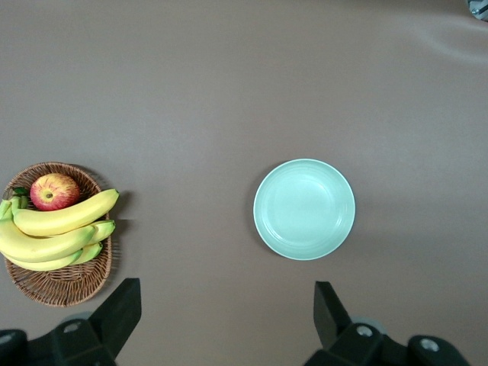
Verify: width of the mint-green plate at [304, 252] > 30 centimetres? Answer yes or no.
No
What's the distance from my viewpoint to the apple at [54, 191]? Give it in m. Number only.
0.519
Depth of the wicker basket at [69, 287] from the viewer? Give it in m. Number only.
0.587
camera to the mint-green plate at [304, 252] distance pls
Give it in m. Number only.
0.589
